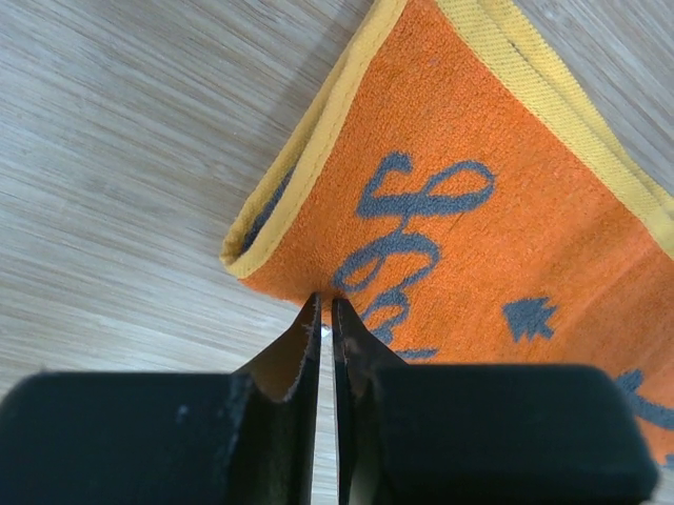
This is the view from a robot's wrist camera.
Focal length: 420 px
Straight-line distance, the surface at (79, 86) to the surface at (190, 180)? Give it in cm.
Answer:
4.0 cm
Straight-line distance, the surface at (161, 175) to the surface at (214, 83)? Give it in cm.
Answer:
3.4 cm
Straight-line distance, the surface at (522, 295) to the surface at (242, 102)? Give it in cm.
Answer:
14.6 cm
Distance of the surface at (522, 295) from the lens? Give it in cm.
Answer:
19.0 cm
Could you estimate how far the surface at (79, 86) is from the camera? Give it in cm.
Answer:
11.8 cm
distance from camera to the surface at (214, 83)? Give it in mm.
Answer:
125 mm
